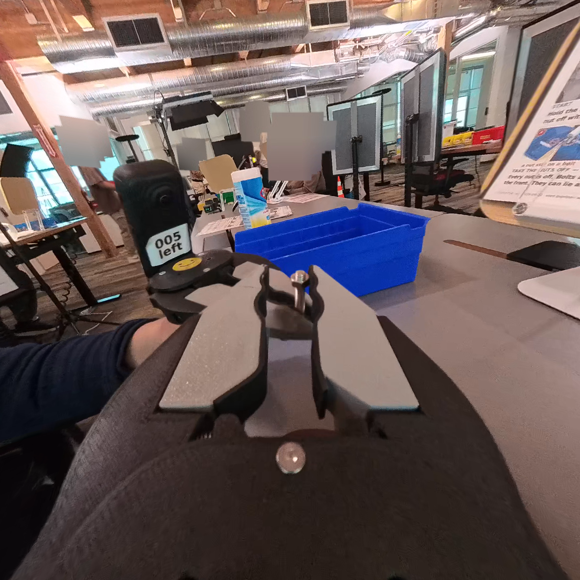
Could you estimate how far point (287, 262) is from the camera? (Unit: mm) Roughly 322 mm from the viewpoint.
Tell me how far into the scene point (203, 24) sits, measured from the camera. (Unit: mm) That's 3260 mm.
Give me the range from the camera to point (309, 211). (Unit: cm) Roughly 107.6 cm from the viewpoint.
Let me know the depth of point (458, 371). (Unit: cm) Approximately 24.0 cm.
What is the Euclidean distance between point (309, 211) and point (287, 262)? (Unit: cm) They're about 82.0 cm apart.
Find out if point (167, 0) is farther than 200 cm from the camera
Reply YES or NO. YES
